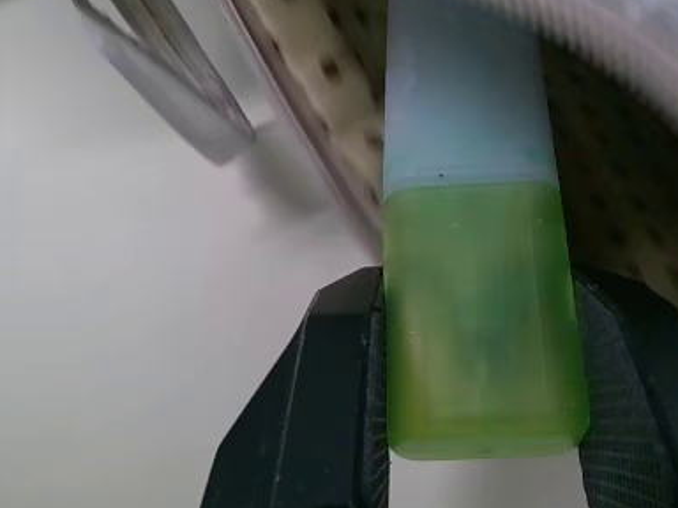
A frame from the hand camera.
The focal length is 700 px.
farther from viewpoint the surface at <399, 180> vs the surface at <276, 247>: The surface at <276, 247>.
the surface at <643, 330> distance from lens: 0.070 m.
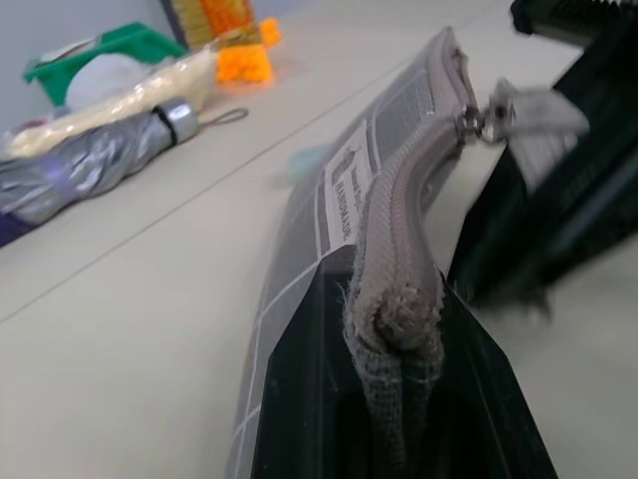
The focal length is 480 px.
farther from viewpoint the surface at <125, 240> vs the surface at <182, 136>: The surface at <182, 136>.
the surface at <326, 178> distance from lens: 0.161 m.
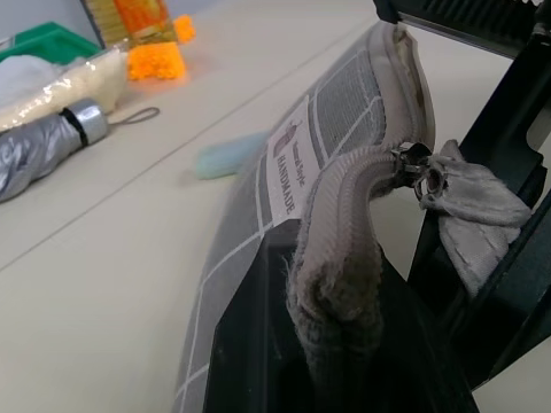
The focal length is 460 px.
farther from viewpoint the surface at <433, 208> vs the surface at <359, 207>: The surface at <433, 208>.
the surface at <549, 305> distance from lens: 0.081 m.
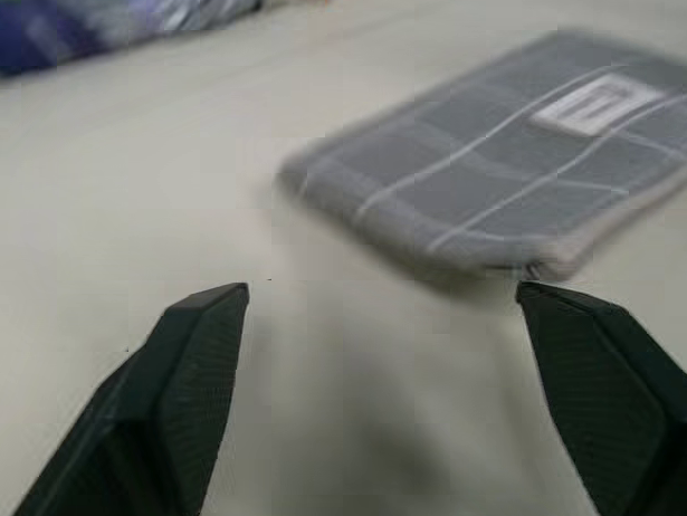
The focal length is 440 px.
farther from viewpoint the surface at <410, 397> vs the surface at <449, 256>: The surface at <449, 256>.
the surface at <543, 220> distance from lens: 0.140 m.
